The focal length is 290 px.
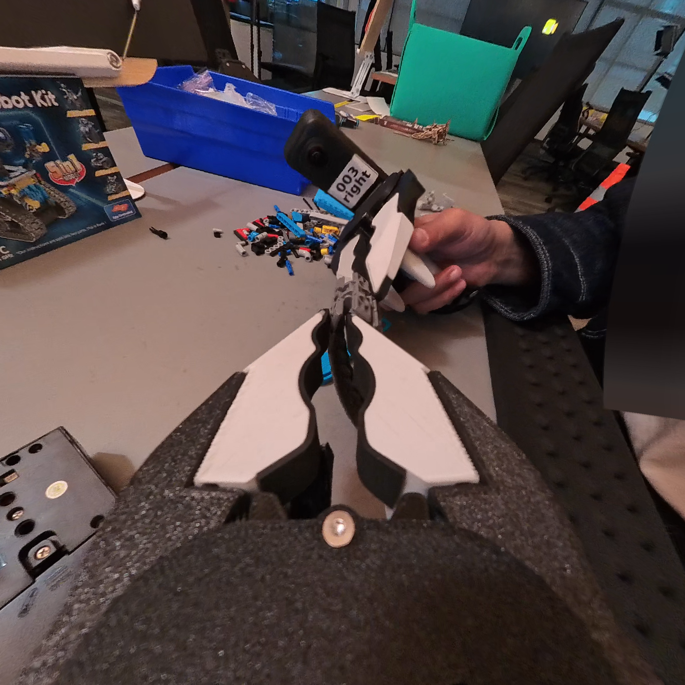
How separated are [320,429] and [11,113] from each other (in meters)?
0.36

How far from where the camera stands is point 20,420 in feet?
0.58

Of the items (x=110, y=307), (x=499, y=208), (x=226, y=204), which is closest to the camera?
(x=110, y=307)

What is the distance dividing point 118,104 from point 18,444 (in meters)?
3.72

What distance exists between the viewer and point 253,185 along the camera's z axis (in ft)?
1.56

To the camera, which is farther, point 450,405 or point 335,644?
point 450,405

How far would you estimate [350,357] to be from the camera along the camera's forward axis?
13.8 centimetres

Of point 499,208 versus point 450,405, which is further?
point 499,208

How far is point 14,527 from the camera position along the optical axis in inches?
4.71

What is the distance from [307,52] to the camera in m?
4.45

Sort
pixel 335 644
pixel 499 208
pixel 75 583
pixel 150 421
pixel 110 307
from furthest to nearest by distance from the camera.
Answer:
pixel 499 208 > pixel 110 307 > pixel 150 421 > pixel 75 583 > pixel 335 644

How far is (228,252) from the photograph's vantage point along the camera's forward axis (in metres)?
0.34

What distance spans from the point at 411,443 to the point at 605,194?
441 millimetres

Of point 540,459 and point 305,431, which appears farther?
point 540,459

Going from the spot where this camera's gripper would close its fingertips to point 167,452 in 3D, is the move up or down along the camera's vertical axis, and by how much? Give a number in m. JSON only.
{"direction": "down", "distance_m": 0.041}

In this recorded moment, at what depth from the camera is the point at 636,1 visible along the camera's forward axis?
4.00m

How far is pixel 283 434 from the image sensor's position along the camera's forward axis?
7.3cm

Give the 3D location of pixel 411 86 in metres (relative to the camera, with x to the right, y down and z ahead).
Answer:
(0.259, -0.956, 1.073)

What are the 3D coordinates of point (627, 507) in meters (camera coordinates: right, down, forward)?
(0.187, 0.108, 0.189)

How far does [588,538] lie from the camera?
17.1 centimetres

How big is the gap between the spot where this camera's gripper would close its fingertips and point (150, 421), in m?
0.15

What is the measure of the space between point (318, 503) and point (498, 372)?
7.80 inches

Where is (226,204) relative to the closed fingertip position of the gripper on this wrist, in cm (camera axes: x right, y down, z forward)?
(-16.7, -18.5, 26.2)

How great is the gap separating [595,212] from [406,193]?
0.28m

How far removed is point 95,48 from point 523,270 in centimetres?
48.0

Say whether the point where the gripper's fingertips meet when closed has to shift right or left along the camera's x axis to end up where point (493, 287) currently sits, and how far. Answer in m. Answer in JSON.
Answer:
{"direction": "right", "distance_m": 0.184}

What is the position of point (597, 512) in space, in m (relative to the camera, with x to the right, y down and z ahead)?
(0.163, 0.108, 0.183)
